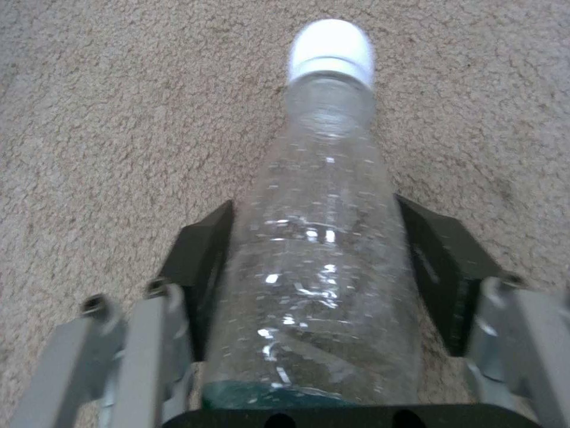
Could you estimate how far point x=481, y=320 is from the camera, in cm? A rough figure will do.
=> It's roughly 8 cm from the lens.
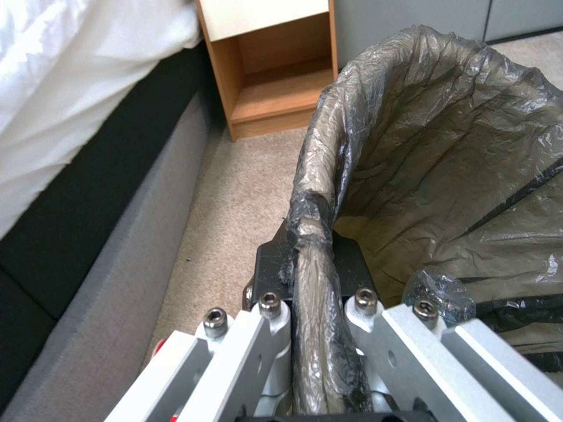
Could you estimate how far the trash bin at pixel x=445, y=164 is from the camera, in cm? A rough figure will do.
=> It's roughly 19 cm from the lens.
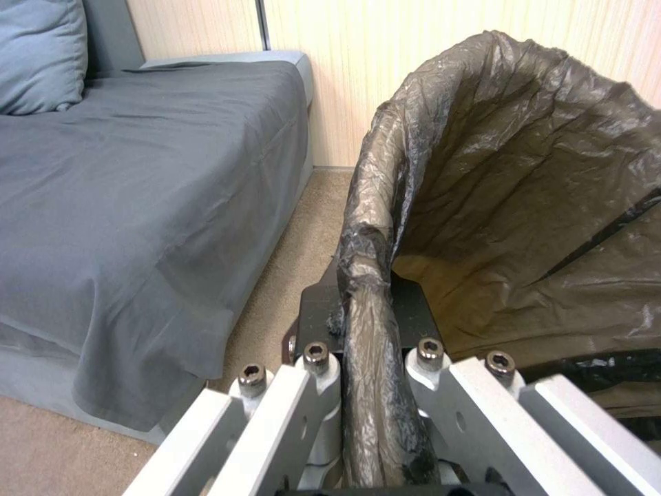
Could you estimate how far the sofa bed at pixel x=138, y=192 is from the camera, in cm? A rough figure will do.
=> It's roughly 47 cm from the lens.
